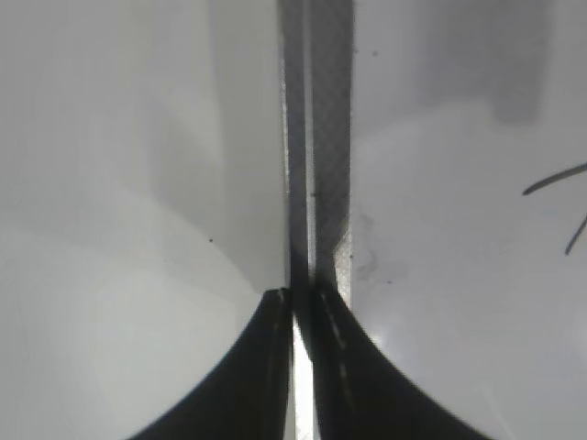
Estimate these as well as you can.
Is the surface at <429, 193> more than 280 mm from where the picture was taken? Answer: no
Which one is closer to the lens, the surface at <217, 254> or the surface at <269, 347>, in this image? Answer: the surface at <269, 347>
how far the surface at <217, 254> from the surface at <38, 206> Answer: 54 mm
What's the distance from my viewpoint to the surface at <222, 247>? Answer: 140 mm
Need the camera-distance difference: the surface at <552, 249> minus the surface at <356, 412>. Answer: 67 mm
